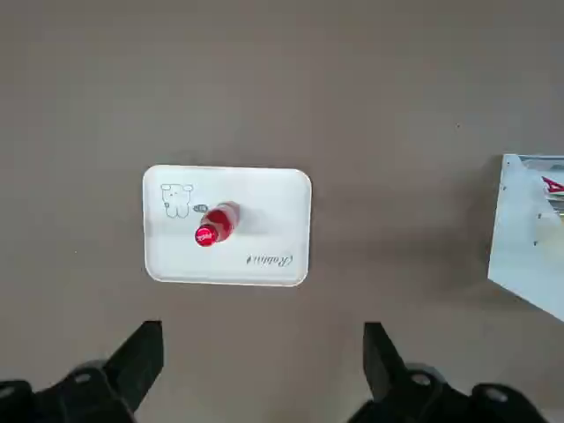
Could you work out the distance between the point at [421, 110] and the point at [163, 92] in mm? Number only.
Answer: 462
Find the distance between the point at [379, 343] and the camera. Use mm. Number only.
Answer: 118
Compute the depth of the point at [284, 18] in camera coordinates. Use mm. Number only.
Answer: 585
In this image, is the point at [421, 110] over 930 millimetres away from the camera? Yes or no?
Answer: no
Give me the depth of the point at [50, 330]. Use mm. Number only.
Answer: 682
